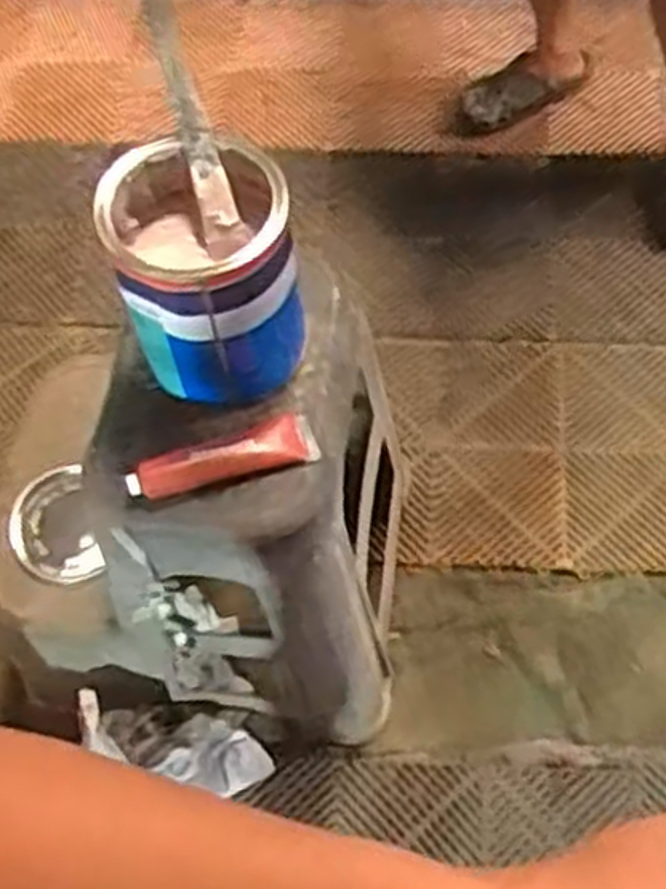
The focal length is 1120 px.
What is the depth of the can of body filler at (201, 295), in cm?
102.7
